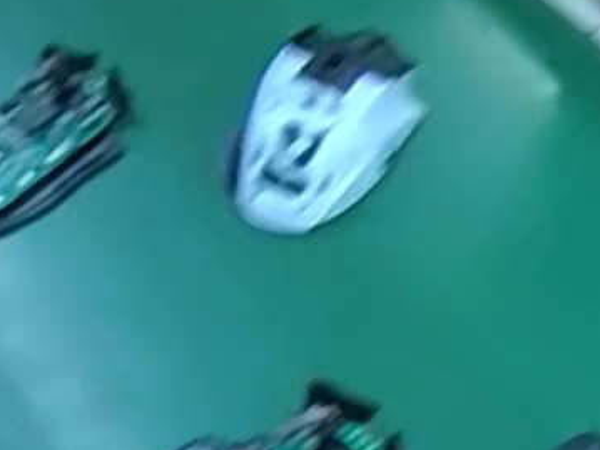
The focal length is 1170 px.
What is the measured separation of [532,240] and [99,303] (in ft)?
0.772

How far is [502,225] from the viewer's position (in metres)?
0.632

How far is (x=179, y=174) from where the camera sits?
0.587m

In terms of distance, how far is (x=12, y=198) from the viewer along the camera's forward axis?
21.52 inches

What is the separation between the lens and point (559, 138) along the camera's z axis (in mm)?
633

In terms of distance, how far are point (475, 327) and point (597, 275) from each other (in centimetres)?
6.9

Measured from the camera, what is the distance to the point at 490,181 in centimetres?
63.8

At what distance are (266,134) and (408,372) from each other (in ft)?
0.539

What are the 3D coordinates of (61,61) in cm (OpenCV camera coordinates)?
(-11.9, -8.1, 58.1)

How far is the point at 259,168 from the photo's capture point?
529 millimetres

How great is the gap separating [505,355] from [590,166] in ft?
0.360

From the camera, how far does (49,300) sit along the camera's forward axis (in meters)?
0.534

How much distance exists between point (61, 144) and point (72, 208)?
0.031m

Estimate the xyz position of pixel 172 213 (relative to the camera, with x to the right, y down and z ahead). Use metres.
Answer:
(-0.064, -0.005, 0.585)

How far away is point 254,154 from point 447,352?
16.8 centimetres

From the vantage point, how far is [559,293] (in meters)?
0.620

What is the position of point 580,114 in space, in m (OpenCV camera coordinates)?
(0.149, -0.058, 0.631)

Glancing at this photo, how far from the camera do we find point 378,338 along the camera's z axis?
62.1cm
